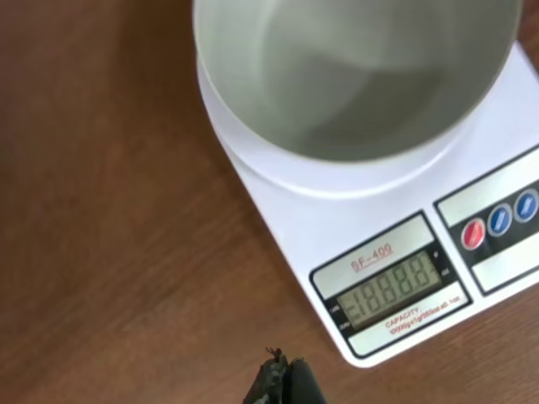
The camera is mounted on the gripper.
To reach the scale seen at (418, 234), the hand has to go right.
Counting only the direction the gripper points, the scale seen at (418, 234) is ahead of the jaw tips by 12 centimeters.
